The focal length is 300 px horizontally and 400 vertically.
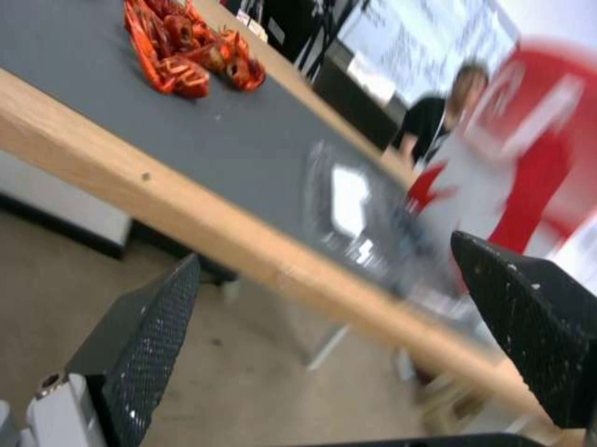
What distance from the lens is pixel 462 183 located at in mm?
520

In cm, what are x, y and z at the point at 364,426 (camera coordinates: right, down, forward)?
(28.5, 65.8, 133.0)

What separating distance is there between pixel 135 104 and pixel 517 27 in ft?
11.54

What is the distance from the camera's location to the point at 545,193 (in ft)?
1.32

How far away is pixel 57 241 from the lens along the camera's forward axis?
95.8cm

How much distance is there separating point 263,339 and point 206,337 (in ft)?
0.81

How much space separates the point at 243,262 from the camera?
0.24 metres

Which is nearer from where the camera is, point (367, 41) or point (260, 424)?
point (260, 424)

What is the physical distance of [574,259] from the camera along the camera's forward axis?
1.251ft

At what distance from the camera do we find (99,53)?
258mm

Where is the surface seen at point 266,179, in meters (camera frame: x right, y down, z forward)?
(-0.034, -0.038, 0.309)

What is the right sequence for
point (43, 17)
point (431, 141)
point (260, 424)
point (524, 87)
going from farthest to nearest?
point (431, 141)
point (260, 424)
point (524, 87)
point (43, 17)

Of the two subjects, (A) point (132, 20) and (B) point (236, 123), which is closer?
(A) point (132, 20)

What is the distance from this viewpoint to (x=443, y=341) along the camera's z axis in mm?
342

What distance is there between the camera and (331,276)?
277 millimetres

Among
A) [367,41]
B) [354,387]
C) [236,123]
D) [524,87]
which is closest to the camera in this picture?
[236,123]

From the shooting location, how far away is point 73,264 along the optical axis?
3.111ft

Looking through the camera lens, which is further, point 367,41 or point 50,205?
point 367,41

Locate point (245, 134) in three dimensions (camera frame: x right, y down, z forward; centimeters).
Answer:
(-6.1, -8.1, 34.3)

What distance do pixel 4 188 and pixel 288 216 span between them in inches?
43.30

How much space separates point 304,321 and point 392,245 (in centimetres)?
110.6

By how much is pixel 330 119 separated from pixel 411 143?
5.251ft

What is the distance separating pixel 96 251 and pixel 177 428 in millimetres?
534
